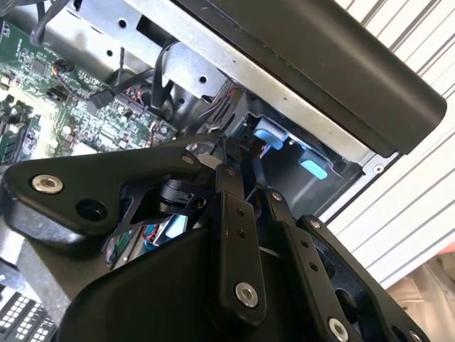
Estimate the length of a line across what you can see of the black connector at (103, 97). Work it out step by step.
Real size ≈ 1.9 cm
Edge pixels: (93, 103), (111, 94)
Apparent size = √((111 − 93)² + (103 − 94)²) = 20 px
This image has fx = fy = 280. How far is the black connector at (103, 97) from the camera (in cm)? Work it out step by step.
Distance = focal length × real size ÷ apparent size = 280 × 1.9 ÷ 20 = 26.6 cm
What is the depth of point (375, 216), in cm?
35.7
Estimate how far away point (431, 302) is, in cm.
50.8
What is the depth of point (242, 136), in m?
0.153
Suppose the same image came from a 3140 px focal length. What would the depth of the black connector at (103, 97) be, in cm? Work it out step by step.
Distance = focal length × real size ÷ apparent size = 3140 × 1.9 ÷ 20 = 298.3 cm
